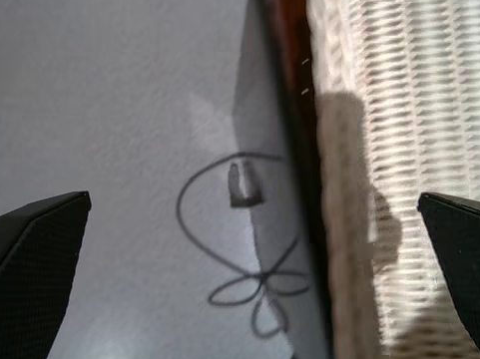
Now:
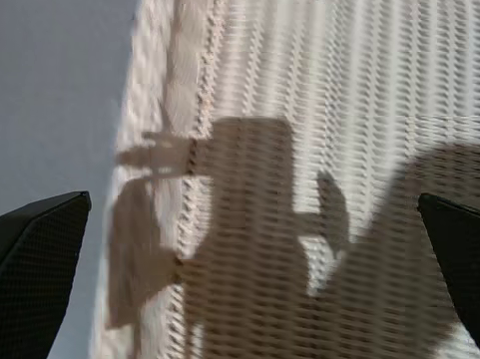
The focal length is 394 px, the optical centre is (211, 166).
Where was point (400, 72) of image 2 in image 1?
out of view
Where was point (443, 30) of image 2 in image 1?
out of view
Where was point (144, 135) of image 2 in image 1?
moved
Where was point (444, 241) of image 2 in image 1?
on the gripper
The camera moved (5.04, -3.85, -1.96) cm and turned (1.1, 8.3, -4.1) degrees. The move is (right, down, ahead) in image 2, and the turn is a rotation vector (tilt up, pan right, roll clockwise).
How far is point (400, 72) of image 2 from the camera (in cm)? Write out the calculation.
In image 1: out of view, so can't triangulate
Depth ≈ 23.6 cm
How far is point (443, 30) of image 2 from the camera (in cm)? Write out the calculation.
In image 1: out of view, so can't triangulate
Depth ≈ 23.8 cm
